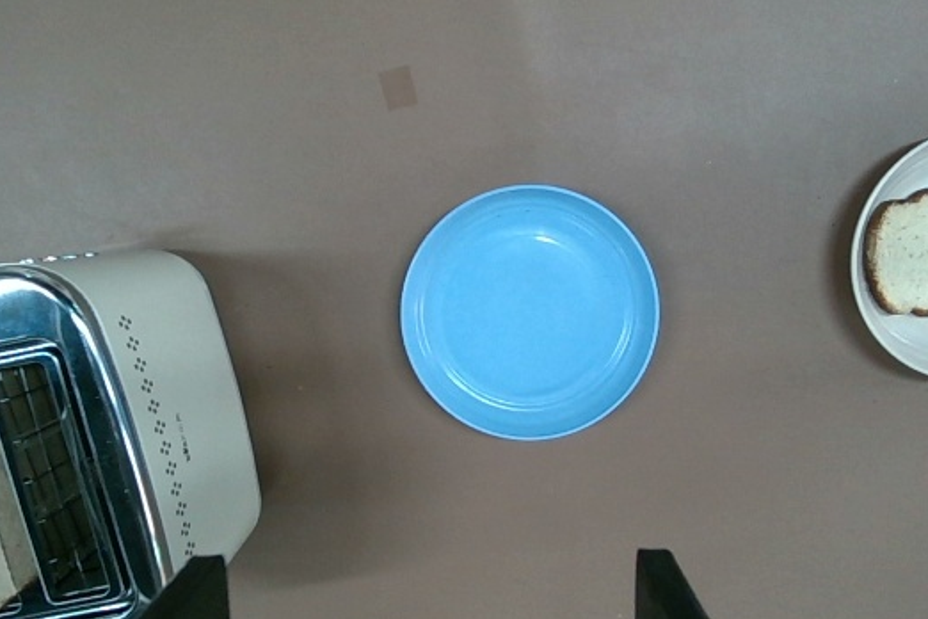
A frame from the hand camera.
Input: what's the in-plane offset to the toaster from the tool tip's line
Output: 20.7 cm to the left / 1.4 cm up
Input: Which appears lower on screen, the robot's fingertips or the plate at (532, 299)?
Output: the robot's fingertips
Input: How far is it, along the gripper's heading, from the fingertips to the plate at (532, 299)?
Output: about 38.5 cm
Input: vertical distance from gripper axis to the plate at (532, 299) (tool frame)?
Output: 3.4 cm up
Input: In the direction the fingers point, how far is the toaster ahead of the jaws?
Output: about 20.9 cm
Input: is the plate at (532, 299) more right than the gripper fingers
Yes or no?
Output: yes
